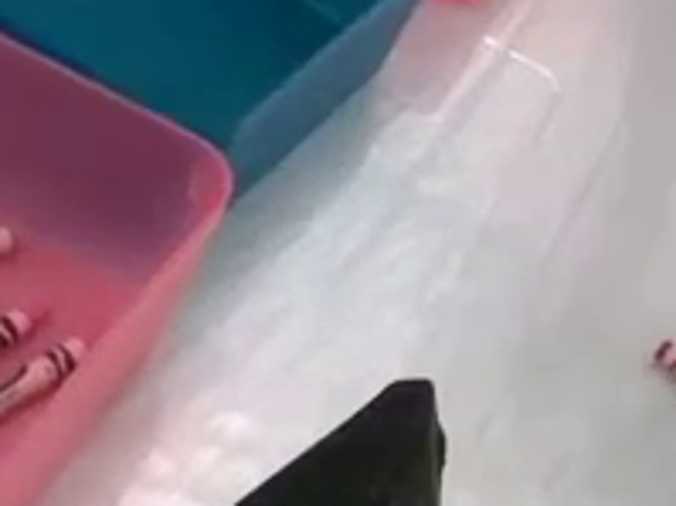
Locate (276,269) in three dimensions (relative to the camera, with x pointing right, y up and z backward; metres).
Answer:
(-0.020, -0.006, -0.400)

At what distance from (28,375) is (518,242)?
201 millimetres

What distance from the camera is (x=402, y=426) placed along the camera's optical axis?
9.5 cm

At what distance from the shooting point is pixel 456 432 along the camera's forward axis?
373mm

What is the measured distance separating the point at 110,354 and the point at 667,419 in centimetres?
21.4

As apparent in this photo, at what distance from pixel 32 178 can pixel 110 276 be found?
0.04 m

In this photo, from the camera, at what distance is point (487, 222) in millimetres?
449

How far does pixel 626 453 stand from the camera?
1.271ft

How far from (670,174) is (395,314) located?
0.597 ft

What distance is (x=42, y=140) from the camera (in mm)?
358

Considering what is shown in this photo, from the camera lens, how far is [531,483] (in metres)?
0.37

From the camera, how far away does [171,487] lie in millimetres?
331

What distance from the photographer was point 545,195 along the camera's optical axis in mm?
472

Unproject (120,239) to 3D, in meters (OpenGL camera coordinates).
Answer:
(-0.069, 0.004, -0.368)

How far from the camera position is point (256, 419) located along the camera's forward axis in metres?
0.35

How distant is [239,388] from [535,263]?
14.3 centimetres

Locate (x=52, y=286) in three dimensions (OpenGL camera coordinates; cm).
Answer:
(-8.9, -1.1, -36.4)
